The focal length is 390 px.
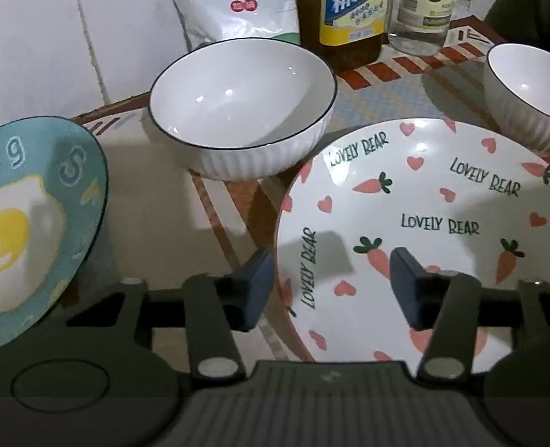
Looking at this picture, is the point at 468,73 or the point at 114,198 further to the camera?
the point at 468,73

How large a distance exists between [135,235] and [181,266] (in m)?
0.04

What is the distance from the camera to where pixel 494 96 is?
0.792 ft

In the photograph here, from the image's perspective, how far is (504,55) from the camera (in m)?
0.26

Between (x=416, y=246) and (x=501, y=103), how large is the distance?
0.13 metres

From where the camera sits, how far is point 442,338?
7.0 centimetres

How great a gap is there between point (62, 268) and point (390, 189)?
0.711 ft

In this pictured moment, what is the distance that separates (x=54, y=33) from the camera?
255 mm

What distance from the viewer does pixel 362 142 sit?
0.24 meters

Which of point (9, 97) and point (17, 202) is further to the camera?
point (9, 97)

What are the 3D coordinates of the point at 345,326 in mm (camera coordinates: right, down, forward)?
(34, 53, 190)

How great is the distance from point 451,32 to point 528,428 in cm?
46.5

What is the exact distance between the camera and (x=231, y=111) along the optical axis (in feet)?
0.89

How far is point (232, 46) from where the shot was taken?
264 mm

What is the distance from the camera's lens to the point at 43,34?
25.0 cm

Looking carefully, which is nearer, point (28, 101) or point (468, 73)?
point (28, 101)

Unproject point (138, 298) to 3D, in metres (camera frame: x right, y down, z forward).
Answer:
(-0.034, 0.019, 0.091)
